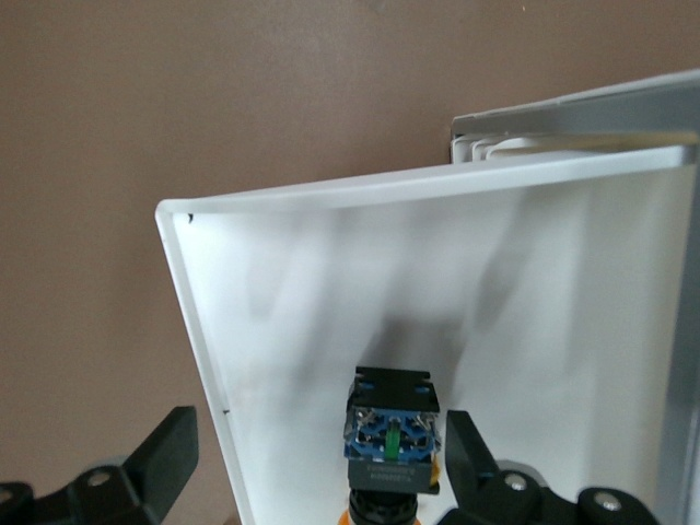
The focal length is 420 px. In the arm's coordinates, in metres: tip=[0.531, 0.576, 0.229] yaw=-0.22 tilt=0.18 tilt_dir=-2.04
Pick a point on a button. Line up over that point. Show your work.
Button: at (393, 431)
Where the gripper would land: (330, 381)
Error right in the image ≈ 0.027 m
Error up in the image ≈ -0.001 m
Image right, in the arm's axes = (cos(yaw), sin(yaw)) = (cos(-0.22), sin(-0.22)) = (0.976, -0.218)
Image up, in the arm's axes = (-sin(yaw), cos(yaw)) = (0.218, 0.976)
Move = error right × image right + error up × image up = 0.027 × (0.976, -0.218) + (-0.001) × (0.218, 0.976) = (0.026, -0.007) m
Target = tip + move = (0.531, 0.576) + (0.026, -0.007) = (0.557, 0.569) m
Length of the move = √(0.026² + (-0.007)²) = 0.027 m
Already lined up (within 0.02 m)? 0.027 ≥ 0.02, so no
